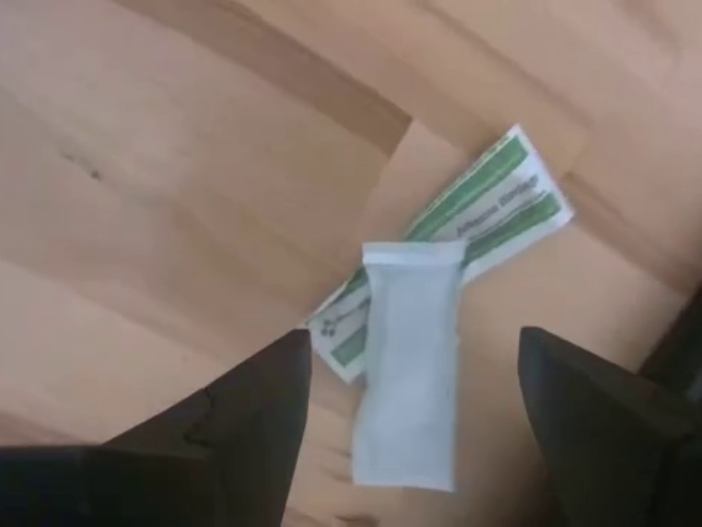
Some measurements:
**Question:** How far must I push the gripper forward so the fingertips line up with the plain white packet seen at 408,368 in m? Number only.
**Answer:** 0.040

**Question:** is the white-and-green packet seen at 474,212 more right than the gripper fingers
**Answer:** yes

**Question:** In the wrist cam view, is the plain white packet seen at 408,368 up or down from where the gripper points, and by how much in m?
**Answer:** down by 0.031

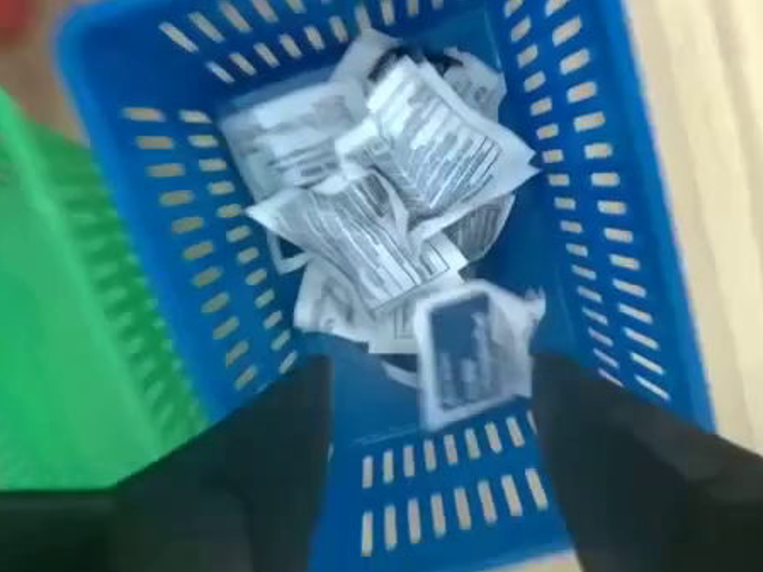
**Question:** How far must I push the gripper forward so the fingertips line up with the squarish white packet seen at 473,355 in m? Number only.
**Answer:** 0.052

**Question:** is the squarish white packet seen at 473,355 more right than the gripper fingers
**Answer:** yes

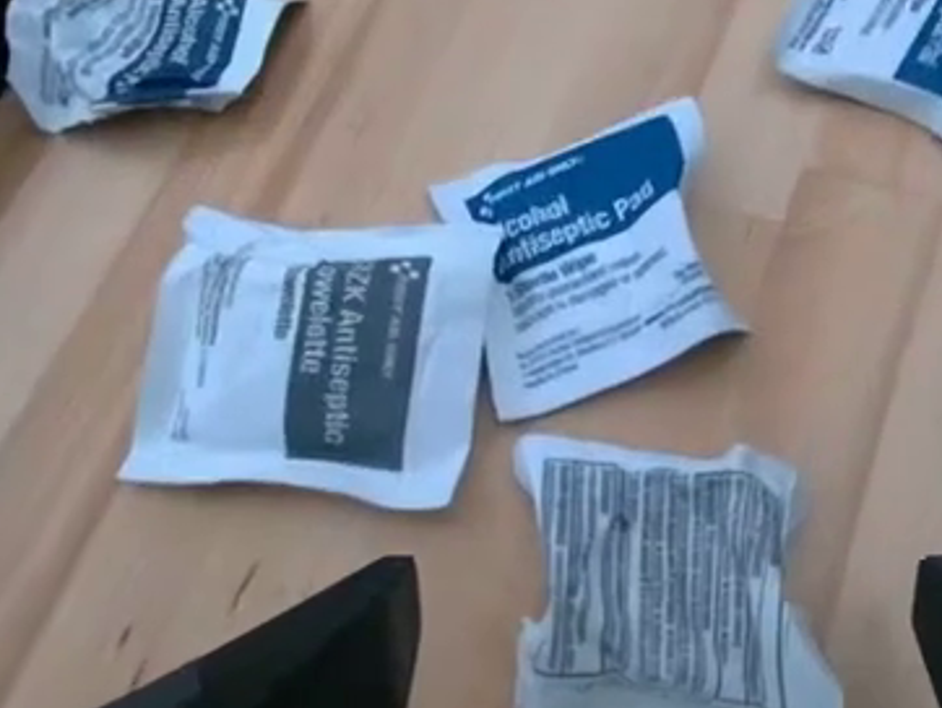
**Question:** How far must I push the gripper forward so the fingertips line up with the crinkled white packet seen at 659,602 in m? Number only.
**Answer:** 0.009

